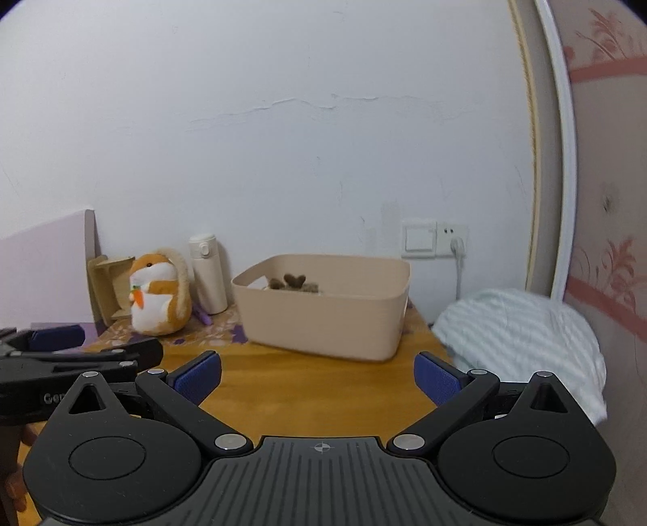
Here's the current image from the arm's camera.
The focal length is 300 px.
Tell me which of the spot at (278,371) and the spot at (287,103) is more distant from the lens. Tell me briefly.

It would be the spot at (287,103).

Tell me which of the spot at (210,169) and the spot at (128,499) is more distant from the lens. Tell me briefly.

It would be the spot at (210,169).

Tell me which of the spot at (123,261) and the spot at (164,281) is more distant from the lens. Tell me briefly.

It would be the spot at (123,261).

